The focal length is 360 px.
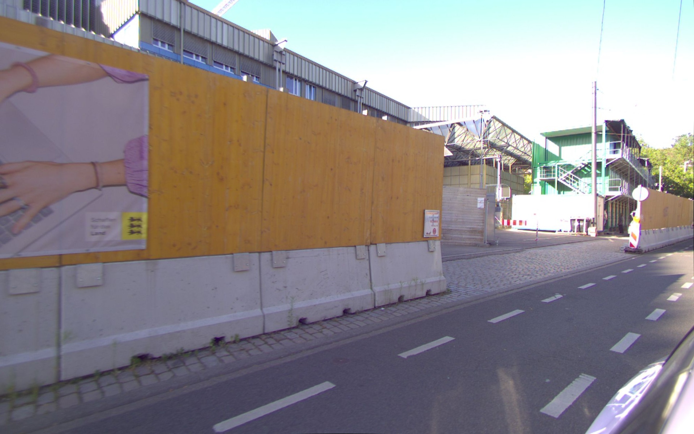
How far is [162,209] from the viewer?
151 inches

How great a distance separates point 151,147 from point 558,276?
380 inches

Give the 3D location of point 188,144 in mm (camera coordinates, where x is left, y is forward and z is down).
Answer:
(1701, 3956, -722)

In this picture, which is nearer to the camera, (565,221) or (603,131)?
(565,221)

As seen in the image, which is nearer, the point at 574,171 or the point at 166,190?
the point at 166,190

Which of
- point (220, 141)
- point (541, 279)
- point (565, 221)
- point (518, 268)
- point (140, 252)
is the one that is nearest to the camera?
point (140, 252)

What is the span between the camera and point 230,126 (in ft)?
13.9

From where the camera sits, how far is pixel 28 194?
313cm

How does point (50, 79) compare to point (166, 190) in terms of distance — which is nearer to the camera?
point (50, 79)

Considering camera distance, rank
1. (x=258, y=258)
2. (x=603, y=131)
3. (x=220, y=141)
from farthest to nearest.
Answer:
(x=603, y=131) > (x=258, y=258) > (x=220, y=141)

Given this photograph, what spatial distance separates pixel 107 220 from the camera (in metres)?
3.52

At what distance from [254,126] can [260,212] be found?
103 centimetres

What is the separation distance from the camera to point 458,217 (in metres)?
15.8

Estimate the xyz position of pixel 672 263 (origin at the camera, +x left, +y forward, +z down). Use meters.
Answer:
(-11.11, 12.07, 1.63)

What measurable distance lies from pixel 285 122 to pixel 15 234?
294cm

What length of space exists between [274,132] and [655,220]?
21.9 m

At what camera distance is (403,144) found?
6.32 m

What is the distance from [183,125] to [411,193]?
4037mm

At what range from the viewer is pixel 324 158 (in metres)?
5.20

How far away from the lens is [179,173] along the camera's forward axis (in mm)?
3916

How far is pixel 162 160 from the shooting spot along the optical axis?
12.4 feet

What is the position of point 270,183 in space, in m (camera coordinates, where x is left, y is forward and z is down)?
(0.93, 4.65, -0.36)

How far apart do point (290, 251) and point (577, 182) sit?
34537 millimetres
